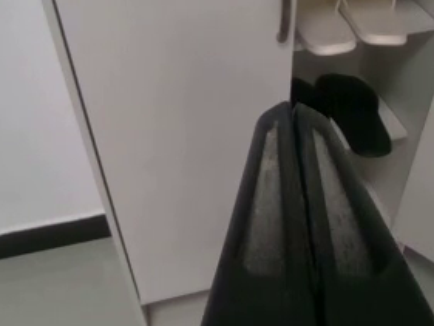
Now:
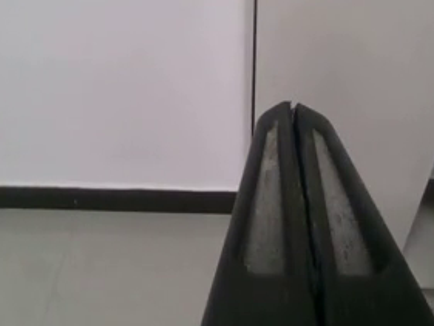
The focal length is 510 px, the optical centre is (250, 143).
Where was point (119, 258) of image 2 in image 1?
[1, 312]
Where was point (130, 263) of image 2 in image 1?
[14, 313]
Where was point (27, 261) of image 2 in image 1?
out of view
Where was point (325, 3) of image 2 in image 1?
[131, 12]
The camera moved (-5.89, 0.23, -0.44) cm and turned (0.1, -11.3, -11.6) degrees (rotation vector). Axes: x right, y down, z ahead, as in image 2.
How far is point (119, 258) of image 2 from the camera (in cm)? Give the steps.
Match in image 1: (1, 312)
Lens distortion: small
Without the rotation = (1, 312) rotated by (-0.1, 11.3, 11.6) degrees = (89, 260)
Disparity in x = 89 - 119 = -30 px
Pixels from centre = 89 - 250 = -161 px
Depth = (focal length * move right - pixels from centre * move ahead) / disparity = (510 * (-5.89) - (-161) * (-0.44)) / (-30) = (-3003.9 - 70.84) / (-30) = -3074.74 / (-30) = 102.5 cm
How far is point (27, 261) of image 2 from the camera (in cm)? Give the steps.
Match in image 1: out of view, so can't triangulate
Depth by eye ~ 100.1 cm
